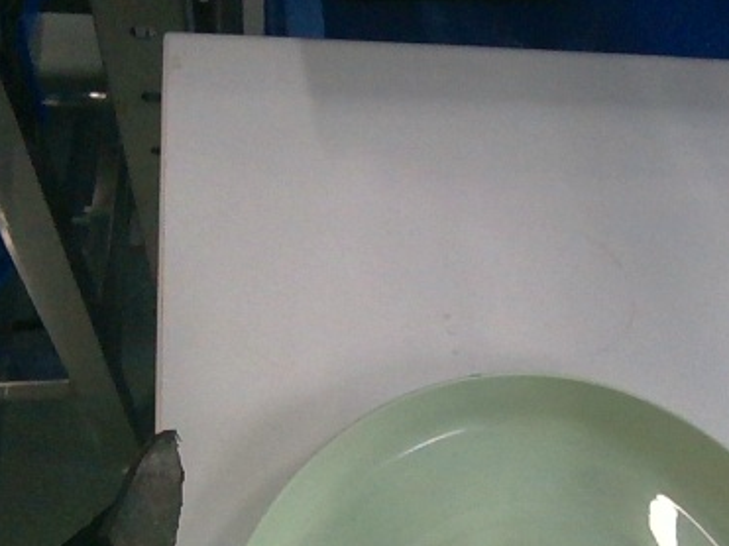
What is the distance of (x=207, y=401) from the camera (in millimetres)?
238

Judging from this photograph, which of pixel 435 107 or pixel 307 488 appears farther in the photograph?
pixel 435 107

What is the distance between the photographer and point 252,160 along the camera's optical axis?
0.29 meters

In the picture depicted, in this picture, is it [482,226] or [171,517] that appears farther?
[482,226]

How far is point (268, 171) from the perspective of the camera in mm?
291

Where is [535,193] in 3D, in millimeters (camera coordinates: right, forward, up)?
(65, 300, 30)

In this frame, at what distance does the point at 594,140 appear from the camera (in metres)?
0.32

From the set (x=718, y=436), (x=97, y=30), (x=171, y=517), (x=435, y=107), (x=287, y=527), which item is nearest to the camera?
(x=171, y=517)

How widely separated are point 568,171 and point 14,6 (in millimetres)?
324

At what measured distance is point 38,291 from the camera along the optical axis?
0.61 m

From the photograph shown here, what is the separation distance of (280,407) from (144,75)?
301 millimetres

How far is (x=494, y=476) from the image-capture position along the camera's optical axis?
0.754 ft

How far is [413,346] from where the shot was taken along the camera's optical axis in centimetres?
25.7

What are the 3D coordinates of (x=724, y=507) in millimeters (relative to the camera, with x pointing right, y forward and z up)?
(111, 230, -73)

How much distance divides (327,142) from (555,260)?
9.5 centimetres

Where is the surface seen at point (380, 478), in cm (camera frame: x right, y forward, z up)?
(0.5, 22.4, -6.0)

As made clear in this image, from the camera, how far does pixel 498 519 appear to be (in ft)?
0.73

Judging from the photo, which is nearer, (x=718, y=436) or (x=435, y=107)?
(x=718, y=436)

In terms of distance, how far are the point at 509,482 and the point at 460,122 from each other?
149 millimetres

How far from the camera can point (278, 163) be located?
0.962ft

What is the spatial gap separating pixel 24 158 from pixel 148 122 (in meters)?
0.07

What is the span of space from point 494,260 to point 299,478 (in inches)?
4.41

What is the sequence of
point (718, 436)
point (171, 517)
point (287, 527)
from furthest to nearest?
point (718, 436)
point (287, 527)
point (171, 517)
